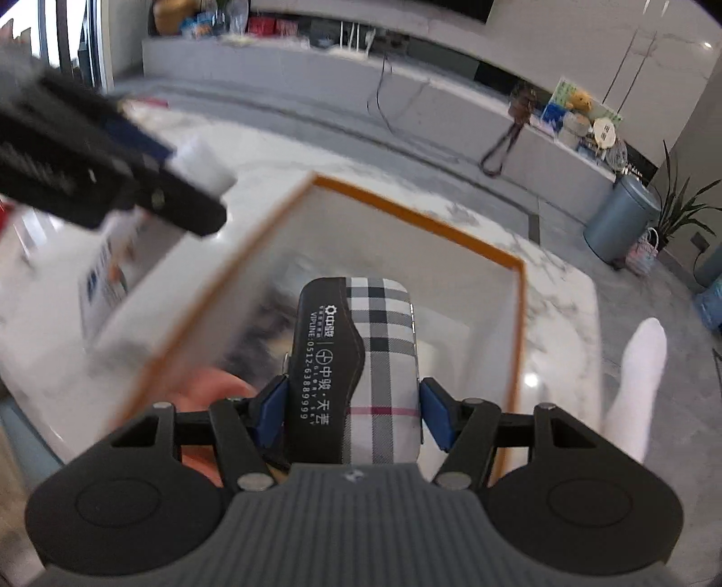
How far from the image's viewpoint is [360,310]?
0.154 m

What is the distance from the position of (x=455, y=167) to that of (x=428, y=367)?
137.0cm

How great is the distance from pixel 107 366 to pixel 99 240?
0.192 metres

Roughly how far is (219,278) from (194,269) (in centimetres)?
17.7

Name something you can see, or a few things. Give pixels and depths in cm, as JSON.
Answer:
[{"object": "plaid case", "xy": [361, 366], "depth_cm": 13.7}, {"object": "orange box", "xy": [419, 228], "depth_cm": 30.4}, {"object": "white sock", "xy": [633, 384], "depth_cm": 32.3}]

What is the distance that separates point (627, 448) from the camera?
25.7 centimetres

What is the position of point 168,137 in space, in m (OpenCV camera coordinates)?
(-0.355, -0.315, 0.515)

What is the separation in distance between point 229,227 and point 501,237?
40.6cm

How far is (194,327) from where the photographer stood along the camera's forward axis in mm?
199

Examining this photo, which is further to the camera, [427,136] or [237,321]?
[427,136]

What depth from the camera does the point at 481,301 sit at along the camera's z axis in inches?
13.22

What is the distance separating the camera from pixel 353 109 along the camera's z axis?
1.546 metres

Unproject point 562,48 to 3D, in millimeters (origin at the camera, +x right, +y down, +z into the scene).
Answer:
(997, -1231, 1042)

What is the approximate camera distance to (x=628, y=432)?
0.274 meters

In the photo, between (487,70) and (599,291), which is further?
(487,70)

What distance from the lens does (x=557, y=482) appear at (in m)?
0.051

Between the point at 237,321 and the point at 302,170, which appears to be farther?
the point at 302,170

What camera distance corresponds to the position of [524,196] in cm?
144.0
